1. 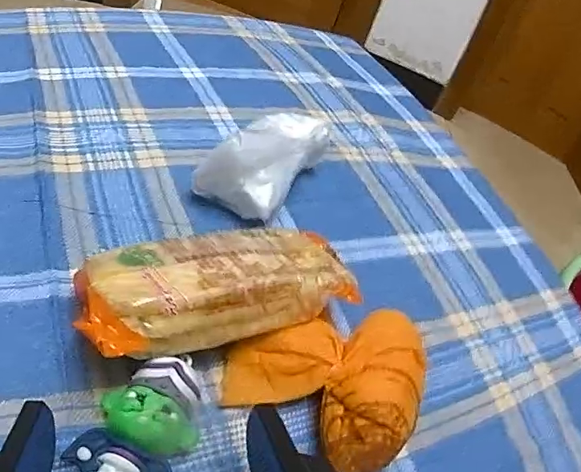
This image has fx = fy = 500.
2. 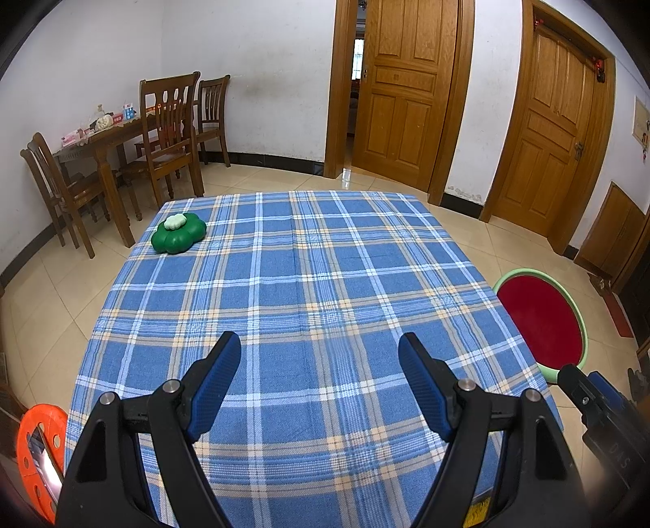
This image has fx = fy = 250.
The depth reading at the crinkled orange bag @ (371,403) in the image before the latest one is one hundred forty millimetres.
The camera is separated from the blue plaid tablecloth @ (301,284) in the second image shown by three hundred seven millimetres.
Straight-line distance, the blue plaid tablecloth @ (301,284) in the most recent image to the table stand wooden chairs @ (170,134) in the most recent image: one thousand three hundred ninety-one millimetres.
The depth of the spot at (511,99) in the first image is two thousand forty-four millimetres.
